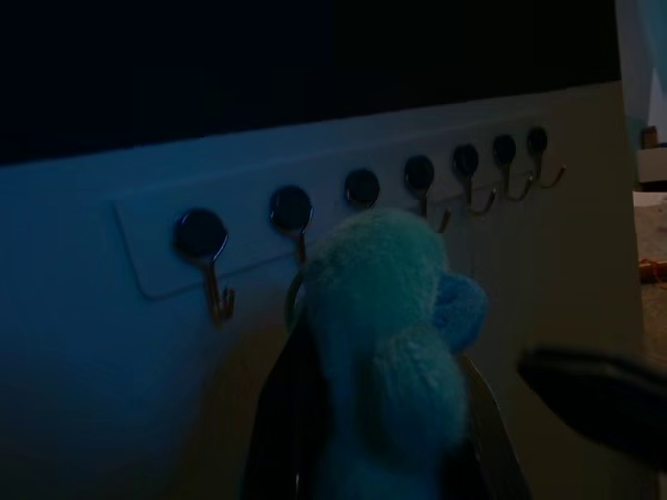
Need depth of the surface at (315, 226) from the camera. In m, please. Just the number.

0.187

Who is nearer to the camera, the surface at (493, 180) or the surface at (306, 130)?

surface at (306, 130)

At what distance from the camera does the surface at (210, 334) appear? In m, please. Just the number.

0.161

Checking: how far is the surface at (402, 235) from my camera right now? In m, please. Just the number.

0.085

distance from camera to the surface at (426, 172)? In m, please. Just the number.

0.229

